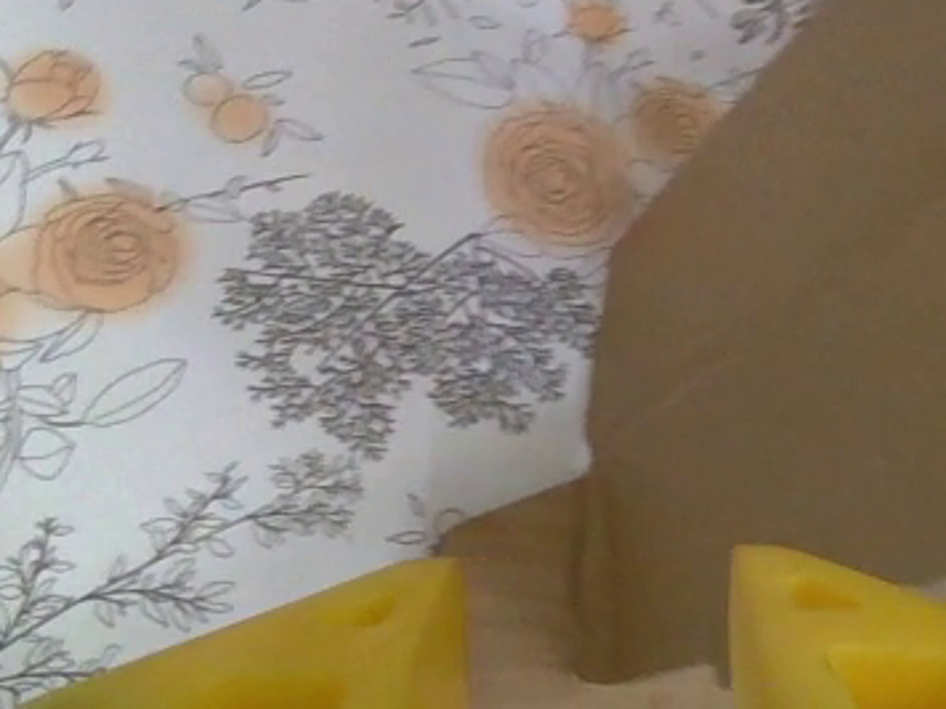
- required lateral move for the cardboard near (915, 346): right
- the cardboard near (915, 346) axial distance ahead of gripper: 4.1 cm
